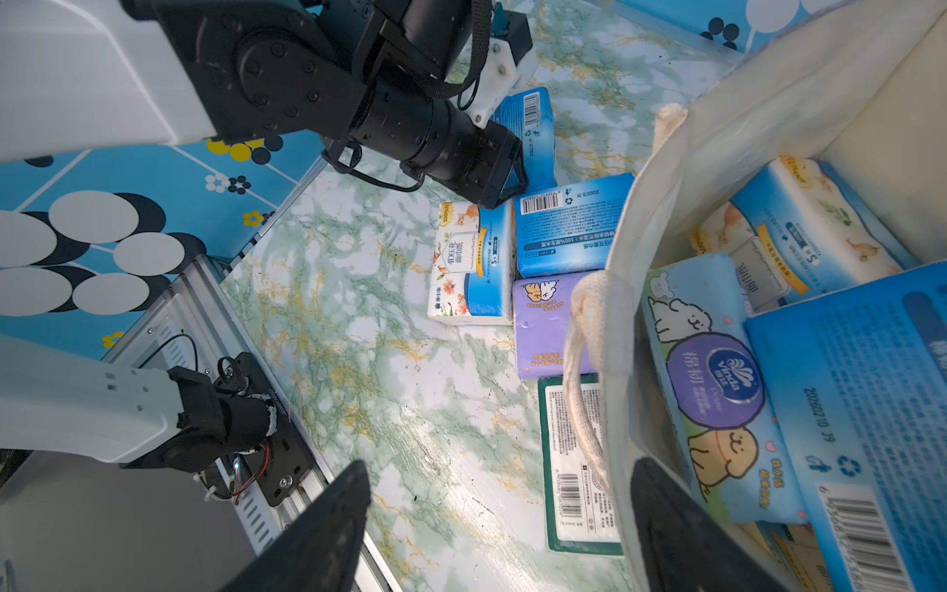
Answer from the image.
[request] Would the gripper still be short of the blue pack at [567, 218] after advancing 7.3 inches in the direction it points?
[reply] Yep.
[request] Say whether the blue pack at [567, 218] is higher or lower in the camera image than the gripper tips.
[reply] Higher.
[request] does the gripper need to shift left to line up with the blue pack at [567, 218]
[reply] Nope.
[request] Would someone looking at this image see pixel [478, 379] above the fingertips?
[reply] Yep.
